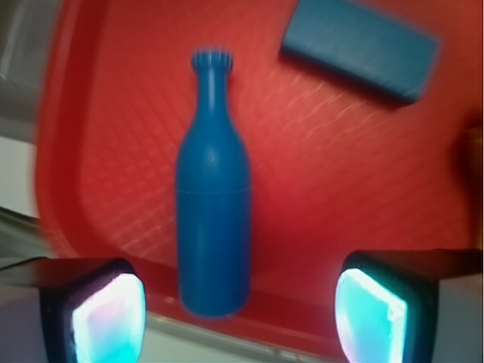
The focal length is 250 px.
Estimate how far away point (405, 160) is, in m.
0.126
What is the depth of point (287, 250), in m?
0.141
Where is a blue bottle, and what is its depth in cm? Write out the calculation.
Pixel: (214, 219)
Edges: (213, 49), (213, 318)
Size in pixels = 318 − 49 = 269 px
Actual size ≈ 13.0 cm
Distance from the camera = focal length × actual size ÷ size in pixels = 250 × 13.0 ÷ 269 = 12.1 cm
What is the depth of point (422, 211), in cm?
12.8
